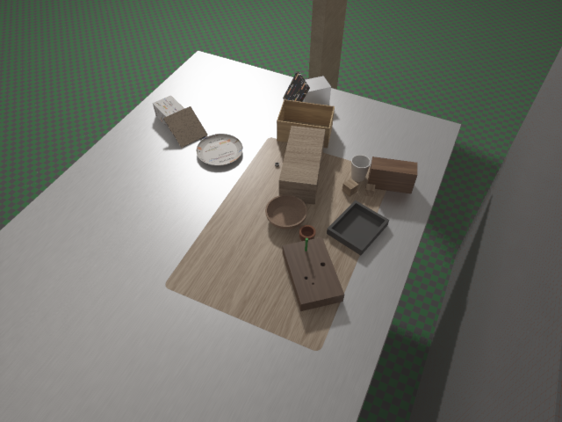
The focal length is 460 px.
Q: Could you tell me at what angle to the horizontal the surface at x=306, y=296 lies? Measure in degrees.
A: 0°
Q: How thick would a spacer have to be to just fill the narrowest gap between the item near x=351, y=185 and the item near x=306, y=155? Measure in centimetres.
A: 6.9 centimeters
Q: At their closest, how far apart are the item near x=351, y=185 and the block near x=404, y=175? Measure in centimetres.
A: 3.3 centimeters
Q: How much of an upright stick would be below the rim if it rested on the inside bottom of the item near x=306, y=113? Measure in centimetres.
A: 7.5 centimeters
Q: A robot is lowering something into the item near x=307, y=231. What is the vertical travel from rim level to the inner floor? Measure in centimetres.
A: 1.9 centimeters
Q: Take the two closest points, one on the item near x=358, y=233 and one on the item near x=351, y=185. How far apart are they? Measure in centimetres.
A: 3.2 centimeters
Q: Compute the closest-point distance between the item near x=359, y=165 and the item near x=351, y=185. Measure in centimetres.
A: 2.1 centimeters
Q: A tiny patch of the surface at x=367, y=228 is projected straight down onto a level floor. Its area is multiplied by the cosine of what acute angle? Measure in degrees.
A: 0°
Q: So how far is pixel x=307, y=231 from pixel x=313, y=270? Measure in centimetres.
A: 13.9 centimeters
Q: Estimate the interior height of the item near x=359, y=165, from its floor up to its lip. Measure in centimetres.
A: 5.5 centimeters
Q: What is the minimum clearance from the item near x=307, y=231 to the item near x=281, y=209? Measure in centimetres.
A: 0.7 centimeters
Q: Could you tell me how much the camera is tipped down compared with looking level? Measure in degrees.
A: 50°
